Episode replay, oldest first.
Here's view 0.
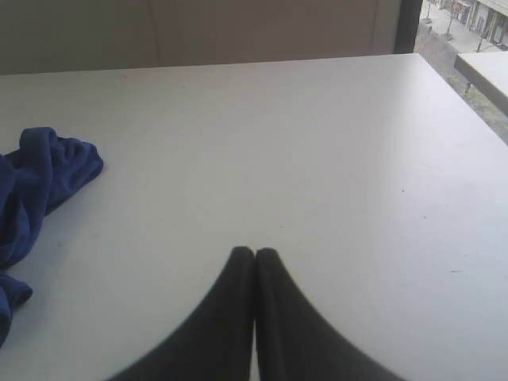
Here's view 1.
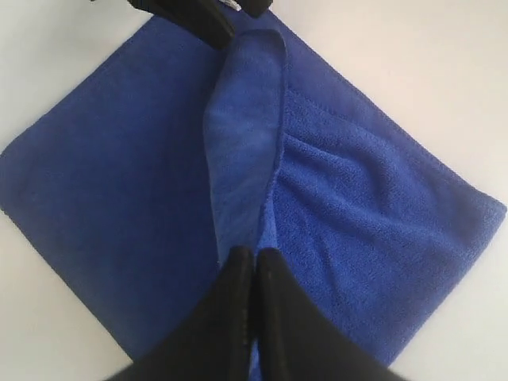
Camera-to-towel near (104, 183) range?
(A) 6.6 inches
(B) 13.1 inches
B
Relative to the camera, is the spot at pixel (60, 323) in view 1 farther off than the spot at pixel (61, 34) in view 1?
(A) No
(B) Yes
A
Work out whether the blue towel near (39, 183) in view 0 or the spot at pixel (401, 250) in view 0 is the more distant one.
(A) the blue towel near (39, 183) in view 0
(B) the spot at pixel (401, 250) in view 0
A
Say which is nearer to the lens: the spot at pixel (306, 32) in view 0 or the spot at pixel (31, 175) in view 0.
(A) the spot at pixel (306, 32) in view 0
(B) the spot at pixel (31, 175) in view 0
B
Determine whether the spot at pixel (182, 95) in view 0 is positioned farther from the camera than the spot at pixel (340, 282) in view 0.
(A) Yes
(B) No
A
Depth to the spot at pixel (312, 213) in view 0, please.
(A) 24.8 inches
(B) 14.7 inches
B
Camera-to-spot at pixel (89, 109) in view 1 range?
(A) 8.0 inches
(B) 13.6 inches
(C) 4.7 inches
B
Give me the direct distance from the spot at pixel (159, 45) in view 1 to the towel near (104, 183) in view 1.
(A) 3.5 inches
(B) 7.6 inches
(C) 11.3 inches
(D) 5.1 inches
D
